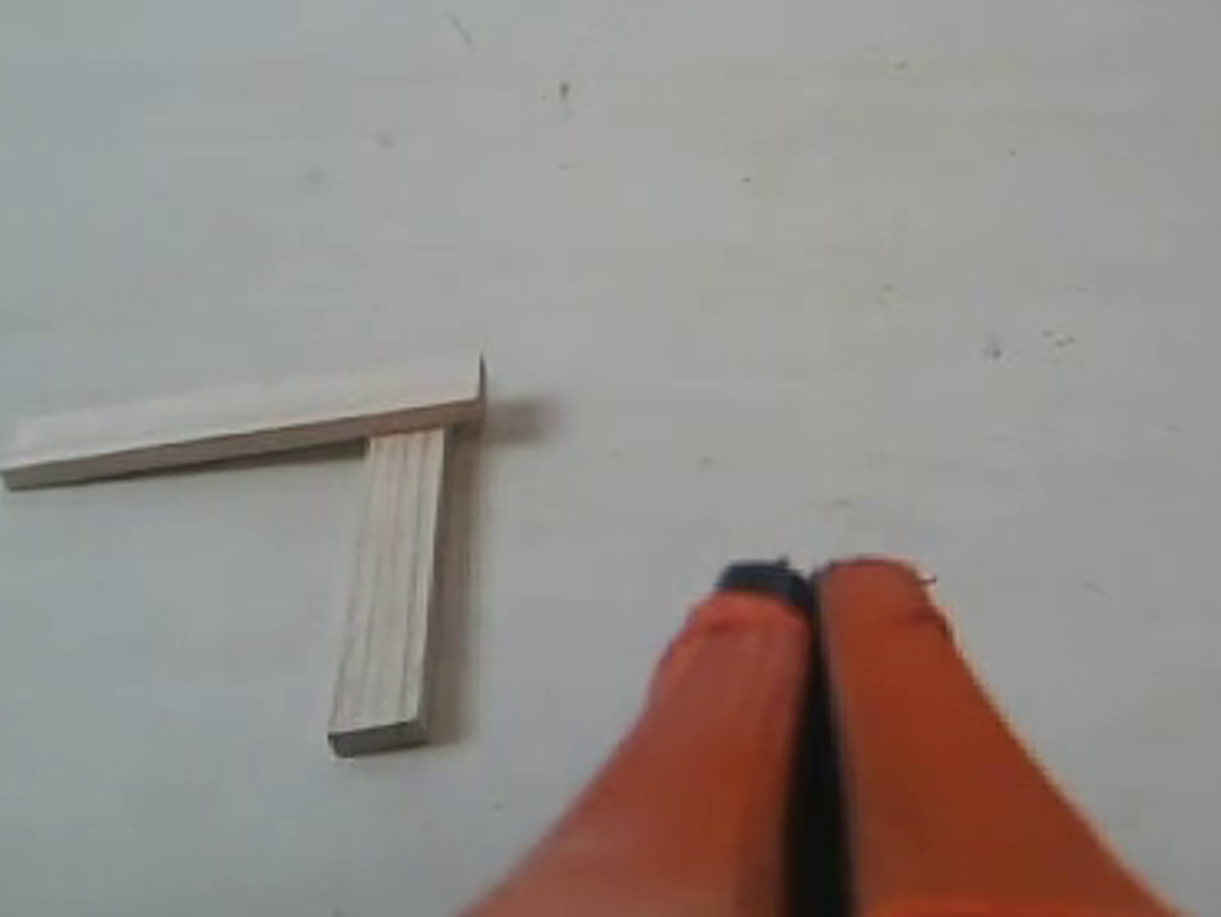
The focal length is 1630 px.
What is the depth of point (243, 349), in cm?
42.8
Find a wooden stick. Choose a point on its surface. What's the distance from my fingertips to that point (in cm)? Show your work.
Where the fingertips would meet: pixel (819, 682), depth ≈ 12.0 cm
Wooden stick: pixel (239, 422), depth ≈ 38.9 cm
Ahead = object depth - fingertip depth = 38.9 - 12.0 = 26.9 cm
Right of the fingertips ≈ -13.9 cm
Down from the fingertips ≈ 0.9 cm
Distance = sqrt(ahead^2 + right^2 + down^2) = sqrt(26.9^2 + (-13.9)^2 + 0.9^2) = 30.3 cm
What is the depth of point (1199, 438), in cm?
39.1
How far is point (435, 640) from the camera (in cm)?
34.4
